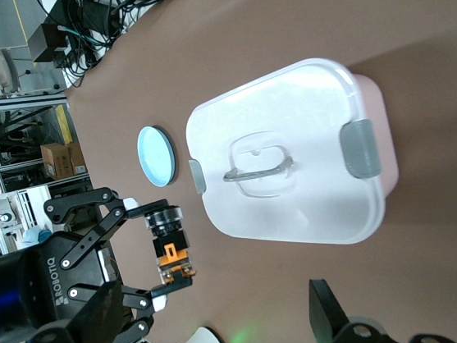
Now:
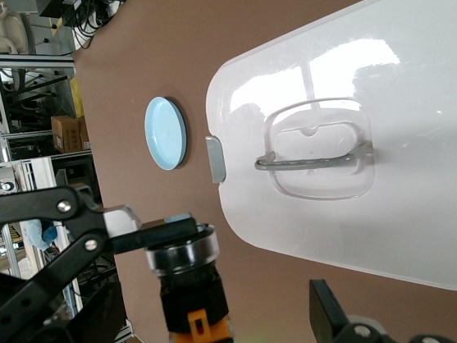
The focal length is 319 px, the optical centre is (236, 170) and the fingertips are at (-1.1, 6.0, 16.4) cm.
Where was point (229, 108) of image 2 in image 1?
[203, 139]
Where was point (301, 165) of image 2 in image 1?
[253, 175]
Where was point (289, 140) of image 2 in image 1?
[245, 159]
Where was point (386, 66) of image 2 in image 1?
[292, 111]
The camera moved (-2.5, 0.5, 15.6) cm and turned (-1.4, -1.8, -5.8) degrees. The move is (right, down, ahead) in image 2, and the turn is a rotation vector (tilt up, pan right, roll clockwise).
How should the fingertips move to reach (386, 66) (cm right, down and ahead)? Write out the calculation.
In image 1: (292, 111)
Lens distortion: small
Corrected for the turn = (292, 111) rotated by (1.4, 1.8, 5.8) degrees = (309, 109)
Parallax in x = 309 - 386 = -77 px
Pixels from centre = 309 - 236 = 73 px
Depth = (focal length × move right - pixels from centre × move ahead) / parallax = (319 × (-2.5) - 73 × 15.6) / (-77) = (-797.5 - 1138.8) / (-77) = -1936.3 / (-77) = 25.1 cm
Right of the camera = (x - centre x) × depth / focal length = (386 - 236) × 25.1 / 319 = 11.8 cm
Down from the camera = (y - centre y) × depth / focal length = (66 - 170) × 25.1 / 319 = -8.2 cm
Offset = (right, down, depth) - fingertips = (11.8, -8.2, 25.1) - (-1.1, 6.0, 16.4) = (12.9, -14.2, 8.7) cm
Between the fingers? no
